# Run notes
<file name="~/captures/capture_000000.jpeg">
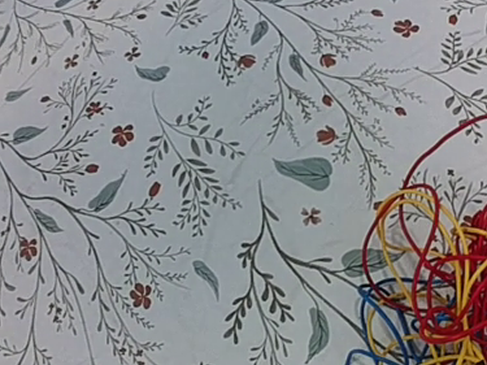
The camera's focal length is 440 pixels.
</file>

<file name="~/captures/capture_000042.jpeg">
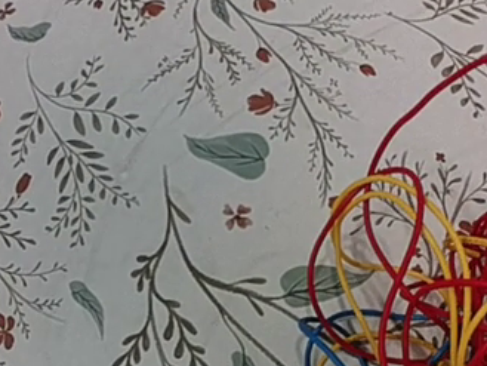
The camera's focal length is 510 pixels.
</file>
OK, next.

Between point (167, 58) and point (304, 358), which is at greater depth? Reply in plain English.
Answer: Between point (167, 58) and point (304, 358), the greater distance from the camera belongs to point (167, 58).
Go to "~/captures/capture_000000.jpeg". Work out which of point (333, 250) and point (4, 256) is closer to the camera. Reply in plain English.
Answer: Depth-wise, of point (333, 250) and point (4, 256), the nearer is point (333, 250).
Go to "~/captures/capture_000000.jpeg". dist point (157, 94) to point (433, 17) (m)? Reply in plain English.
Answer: The direct distance between point (157, 94) and point (433, 17) works out to 0.196 metres.
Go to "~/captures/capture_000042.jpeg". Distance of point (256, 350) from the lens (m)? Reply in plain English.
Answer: Measured from the camera, point (256, 350) is 0.164 metres away.
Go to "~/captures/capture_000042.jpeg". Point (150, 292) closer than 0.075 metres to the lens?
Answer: No.
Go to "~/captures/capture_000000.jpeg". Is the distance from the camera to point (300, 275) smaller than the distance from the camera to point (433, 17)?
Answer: Yes.
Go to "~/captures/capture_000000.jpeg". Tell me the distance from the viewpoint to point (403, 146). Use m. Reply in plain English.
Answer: Point (403, 146) sits 0.238 metres from the camera.
